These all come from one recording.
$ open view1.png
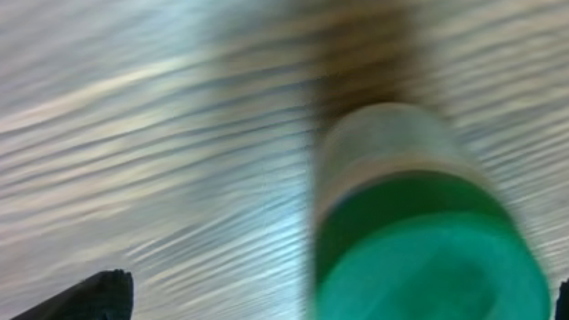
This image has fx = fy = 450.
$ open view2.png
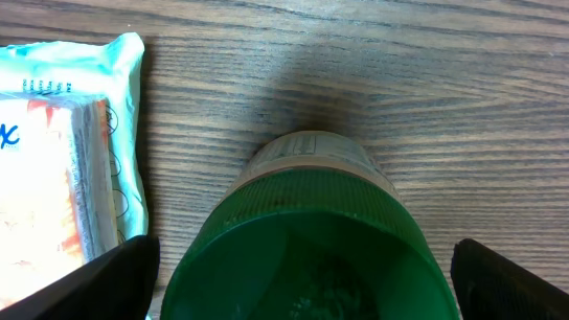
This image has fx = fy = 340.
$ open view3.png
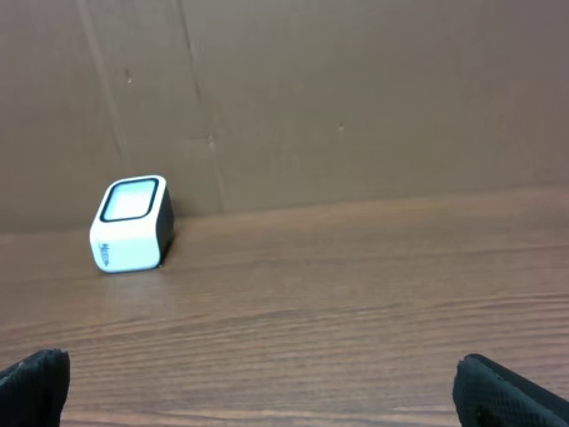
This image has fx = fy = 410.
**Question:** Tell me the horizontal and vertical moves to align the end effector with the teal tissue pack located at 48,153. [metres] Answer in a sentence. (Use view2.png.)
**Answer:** Go 0.080 m left and 0.021 m up.

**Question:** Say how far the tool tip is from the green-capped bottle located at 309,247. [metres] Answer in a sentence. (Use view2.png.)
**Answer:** I estimate 0.023 m.

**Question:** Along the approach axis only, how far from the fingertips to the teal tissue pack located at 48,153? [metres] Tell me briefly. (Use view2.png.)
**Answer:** 0.019 m forward.

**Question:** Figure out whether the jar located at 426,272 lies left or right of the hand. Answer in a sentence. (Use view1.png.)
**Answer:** For the jar located at 426,272, it's right.

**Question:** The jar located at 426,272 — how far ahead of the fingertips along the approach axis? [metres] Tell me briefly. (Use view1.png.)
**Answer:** About 0.009 m along the axis.

